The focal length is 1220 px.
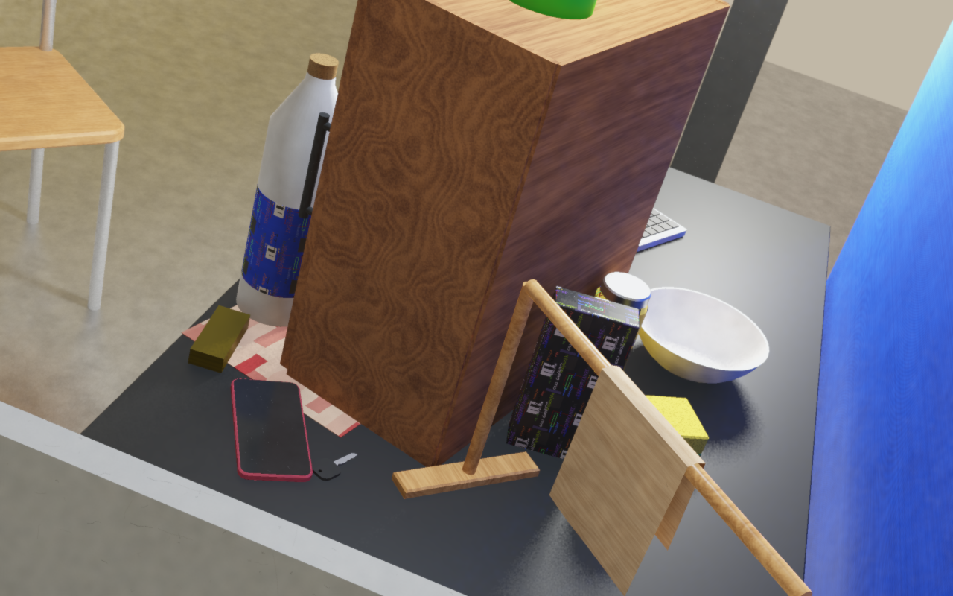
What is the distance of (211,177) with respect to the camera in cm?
342.0

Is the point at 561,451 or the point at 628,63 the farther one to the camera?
the point at 561,451

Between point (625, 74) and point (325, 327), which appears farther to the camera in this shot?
point (325, 327)

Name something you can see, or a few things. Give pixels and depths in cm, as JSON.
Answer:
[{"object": "key", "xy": [330, 467], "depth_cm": 120.6}, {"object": "box", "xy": [566, 373], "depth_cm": 126.2}]

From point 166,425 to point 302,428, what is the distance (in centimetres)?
13.4

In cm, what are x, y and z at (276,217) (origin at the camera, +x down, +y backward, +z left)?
(-8.6, -131.5, 21.6)

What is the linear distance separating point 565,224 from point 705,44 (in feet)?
0.879

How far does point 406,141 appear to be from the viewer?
112.7 cm

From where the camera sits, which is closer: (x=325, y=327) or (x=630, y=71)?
(x=630, y=71)

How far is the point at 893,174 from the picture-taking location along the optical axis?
1848mm

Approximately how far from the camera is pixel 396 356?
1221 mm

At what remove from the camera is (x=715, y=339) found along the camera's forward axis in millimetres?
1591

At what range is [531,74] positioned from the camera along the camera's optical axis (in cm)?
103.1

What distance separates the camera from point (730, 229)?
1925 millimetres

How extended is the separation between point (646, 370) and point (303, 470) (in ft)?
1.669

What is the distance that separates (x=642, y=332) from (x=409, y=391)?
1.262 ft

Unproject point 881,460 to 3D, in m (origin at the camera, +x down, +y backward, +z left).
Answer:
(0.171, -1.278, -0.425)

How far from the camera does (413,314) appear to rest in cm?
119.1
